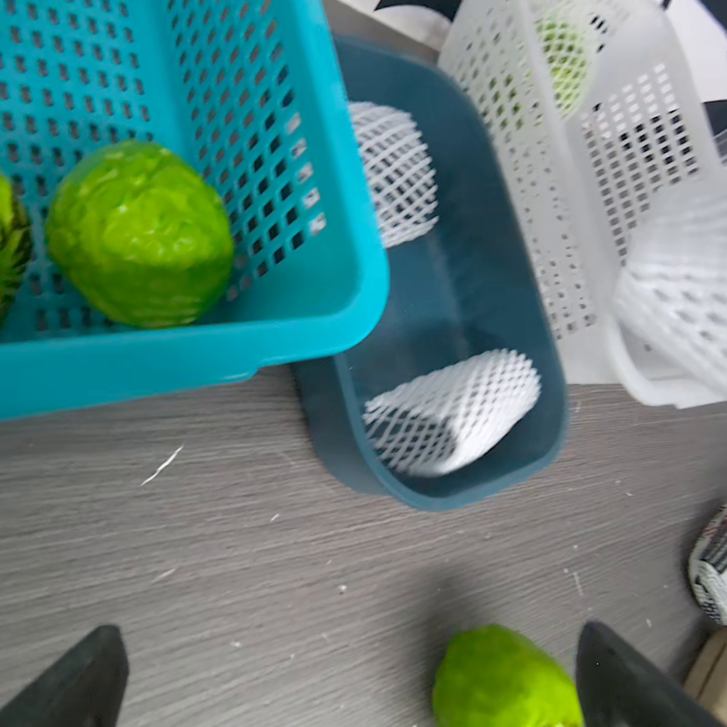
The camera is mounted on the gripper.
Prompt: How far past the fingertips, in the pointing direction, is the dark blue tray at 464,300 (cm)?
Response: 26.1

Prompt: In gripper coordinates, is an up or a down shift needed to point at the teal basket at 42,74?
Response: up

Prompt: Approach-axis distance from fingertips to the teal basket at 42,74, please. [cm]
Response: 20.9

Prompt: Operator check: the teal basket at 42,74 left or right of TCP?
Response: left

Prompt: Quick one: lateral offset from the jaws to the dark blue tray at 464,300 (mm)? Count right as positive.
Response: 89

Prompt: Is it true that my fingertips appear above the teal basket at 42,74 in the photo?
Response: no

